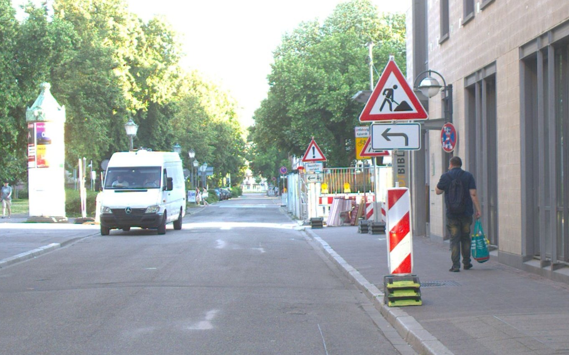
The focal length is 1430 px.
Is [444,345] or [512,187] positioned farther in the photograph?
[512,187]

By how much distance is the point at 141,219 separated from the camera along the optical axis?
40.8 metres

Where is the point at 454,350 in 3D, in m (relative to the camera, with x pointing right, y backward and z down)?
(1.49, -12.53, 1.51)

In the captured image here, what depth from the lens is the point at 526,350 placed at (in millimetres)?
12058

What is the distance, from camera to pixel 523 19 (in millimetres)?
22699

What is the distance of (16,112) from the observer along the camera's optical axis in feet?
238

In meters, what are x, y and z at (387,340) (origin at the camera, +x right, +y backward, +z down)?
(1.03, -14.28, 1.63)

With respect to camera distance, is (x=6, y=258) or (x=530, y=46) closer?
(x=530, y=46)

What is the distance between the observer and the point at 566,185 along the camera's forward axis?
64.5 ft

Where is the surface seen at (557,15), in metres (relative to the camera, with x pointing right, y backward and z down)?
(3.79, -19.84, -2.23)

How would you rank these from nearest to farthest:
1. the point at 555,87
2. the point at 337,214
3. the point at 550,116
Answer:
the point at 555,87 → the point at 550,116 → the point at 337,214

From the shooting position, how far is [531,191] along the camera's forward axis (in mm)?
21996

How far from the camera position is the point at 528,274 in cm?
2118

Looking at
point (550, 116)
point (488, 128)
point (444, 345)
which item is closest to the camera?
point (444, 345)

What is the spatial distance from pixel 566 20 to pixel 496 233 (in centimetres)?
424

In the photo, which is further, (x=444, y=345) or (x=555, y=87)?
(x=555, y=87)

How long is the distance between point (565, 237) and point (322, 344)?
6.94m

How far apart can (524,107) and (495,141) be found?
112 inches

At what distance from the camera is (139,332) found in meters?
14.4

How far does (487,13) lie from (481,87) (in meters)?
1.89

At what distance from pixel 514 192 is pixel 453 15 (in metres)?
8.68

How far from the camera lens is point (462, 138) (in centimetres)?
2882

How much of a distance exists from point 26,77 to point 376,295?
57.3 meters
